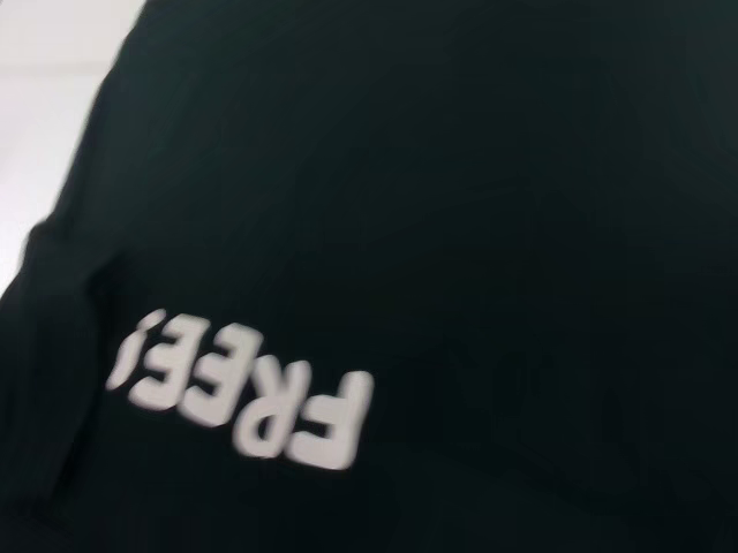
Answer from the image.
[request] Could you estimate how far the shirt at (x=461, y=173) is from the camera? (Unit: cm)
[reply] ~36.4 centimeters
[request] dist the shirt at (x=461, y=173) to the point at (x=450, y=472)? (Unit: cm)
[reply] ~15.4 centimeters
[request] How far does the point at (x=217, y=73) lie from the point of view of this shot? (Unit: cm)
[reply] ~51.3 centimeters
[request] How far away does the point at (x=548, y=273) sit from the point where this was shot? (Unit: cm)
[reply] ~31.4 centimeters
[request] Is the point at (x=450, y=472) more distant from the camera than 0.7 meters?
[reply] No
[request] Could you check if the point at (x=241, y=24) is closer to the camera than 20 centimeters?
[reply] No
